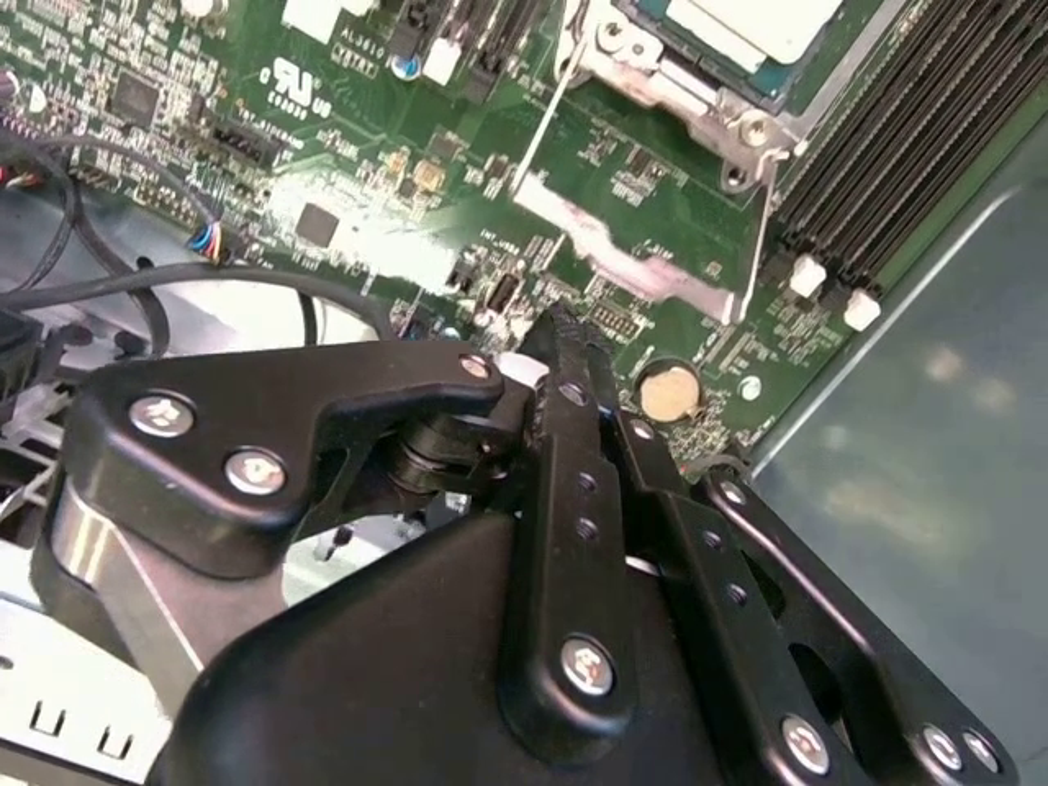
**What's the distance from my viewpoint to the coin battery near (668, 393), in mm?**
212

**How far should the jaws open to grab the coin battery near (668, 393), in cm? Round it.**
2

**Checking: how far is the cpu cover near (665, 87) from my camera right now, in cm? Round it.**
17

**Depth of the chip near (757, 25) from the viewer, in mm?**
161

